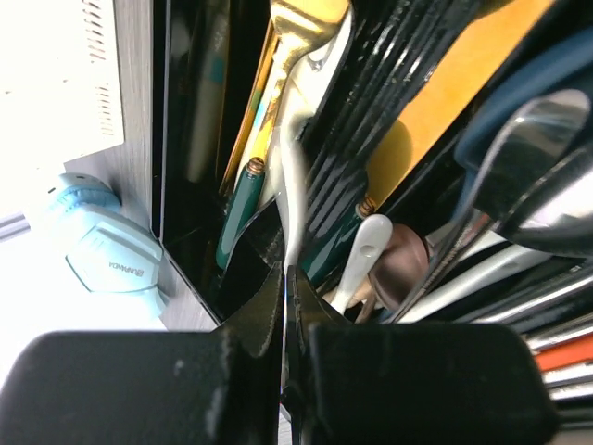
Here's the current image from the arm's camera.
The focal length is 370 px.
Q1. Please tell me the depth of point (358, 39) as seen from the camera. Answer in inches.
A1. 4.6 in

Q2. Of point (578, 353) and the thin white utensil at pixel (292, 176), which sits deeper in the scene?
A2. the thin white utensil at pixel (292, 176)

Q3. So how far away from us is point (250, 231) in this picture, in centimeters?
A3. 19.3 cm

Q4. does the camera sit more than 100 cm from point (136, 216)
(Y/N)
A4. N

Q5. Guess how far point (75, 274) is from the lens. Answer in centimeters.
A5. 34.9 cm

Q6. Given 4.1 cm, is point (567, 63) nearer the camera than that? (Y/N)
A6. N

